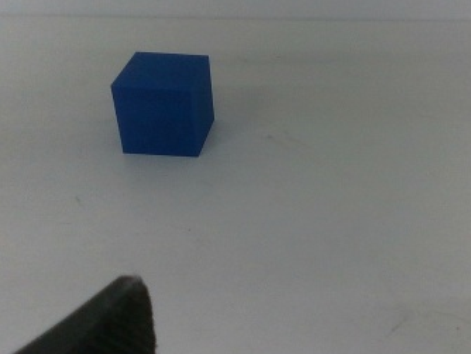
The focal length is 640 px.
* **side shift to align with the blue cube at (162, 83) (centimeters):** left 10.4
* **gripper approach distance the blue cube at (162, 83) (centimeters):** 29.4
